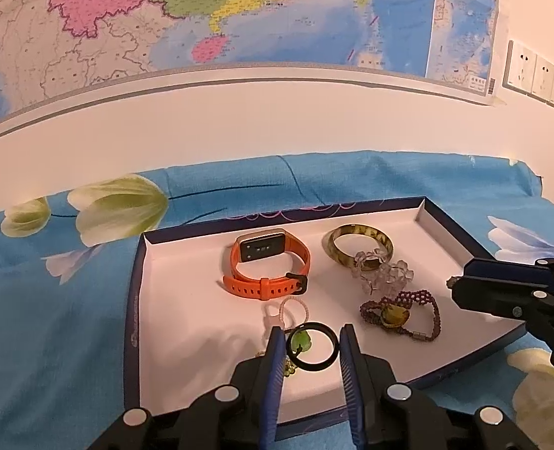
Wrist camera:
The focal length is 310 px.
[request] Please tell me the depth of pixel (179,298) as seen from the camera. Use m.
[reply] It's about 0.227 metres away.
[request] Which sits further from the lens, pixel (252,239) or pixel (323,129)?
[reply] Pixel (323,129), it's more distant.
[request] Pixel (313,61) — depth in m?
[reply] 0.312 metres.
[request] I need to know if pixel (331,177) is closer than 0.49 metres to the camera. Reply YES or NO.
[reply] YES
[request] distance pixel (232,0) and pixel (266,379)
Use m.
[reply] Somewhere around 0.332 metres.
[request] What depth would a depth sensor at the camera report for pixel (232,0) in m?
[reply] About 0.254 metres from the camera.
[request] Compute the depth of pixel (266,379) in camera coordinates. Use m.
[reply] Around 0.084 metres.
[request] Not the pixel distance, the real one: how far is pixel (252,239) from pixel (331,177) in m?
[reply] Roughly 0.156 metres in a straight line.
